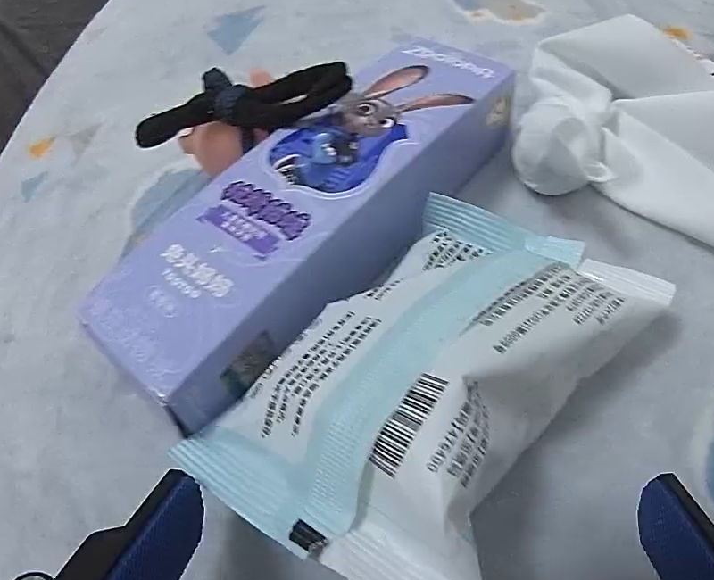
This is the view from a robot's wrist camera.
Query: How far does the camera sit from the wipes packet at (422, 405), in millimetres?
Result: 99 millimetres
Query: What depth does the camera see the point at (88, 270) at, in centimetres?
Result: 17.9 centimetres
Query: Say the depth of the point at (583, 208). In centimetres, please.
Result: 17.1 centimetres
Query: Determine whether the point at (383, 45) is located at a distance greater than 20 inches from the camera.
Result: no
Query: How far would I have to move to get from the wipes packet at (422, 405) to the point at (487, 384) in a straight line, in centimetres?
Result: 1.3 centimetres
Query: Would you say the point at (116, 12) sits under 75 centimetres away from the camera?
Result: yes
